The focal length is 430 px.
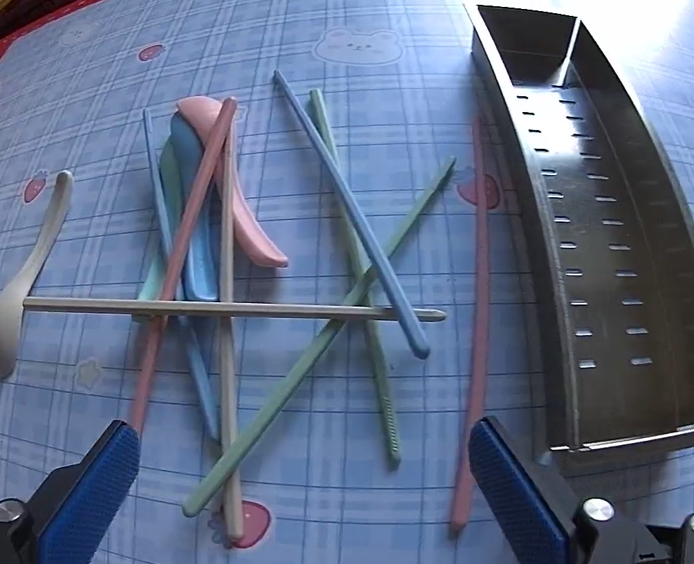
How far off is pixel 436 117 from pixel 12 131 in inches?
15.36

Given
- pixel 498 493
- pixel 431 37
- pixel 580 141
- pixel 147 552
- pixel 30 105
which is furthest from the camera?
pixel 30 105

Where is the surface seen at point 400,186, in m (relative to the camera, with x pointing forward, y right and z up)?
(0.229, 0.030, 0.052)

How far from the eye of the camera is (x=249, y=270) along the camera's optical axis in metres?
0.217

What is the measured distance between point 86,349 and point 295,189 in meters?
0.151

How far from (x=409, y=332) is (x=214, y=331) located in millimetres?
97

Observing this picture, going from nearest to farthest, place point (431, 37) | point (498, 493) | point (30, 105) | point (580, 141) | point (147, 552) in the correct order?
point (498, 493), point (147, 552), point (580, 141), point (431, 37), point (30, 105)

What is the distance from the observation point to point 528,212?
0.196 metres

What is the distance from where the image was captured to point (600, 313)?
0.190 meters

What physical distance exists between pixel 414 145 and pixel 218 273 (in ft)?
0.438

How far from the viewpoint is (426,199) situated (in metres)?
0.220

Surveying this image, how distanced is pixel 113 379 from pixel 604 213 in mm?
288

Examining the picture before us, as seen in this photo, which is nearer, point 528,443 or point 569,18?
point 528,443

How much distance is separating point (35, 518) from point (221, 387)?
0.129 meters

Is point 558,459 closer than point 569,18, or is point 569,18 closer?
point 558,459

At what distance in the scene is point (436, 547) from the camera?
156 mm

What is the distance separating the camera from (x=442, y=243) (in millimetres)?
213

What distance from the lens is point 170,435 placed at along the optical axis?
185 millimetres

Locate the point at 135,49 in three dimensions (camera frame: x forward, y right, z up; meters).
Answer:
(0.324, -0.193, 0.225)

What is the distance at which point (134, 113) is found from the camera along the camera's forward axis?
28.2 centimetres

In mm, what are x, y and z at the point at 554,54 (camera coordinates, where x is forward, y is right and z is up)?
(262, 162, 172)

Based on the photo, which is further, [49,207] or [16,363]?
[49,207]

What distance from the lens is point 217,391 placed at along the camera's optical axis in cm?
19.2
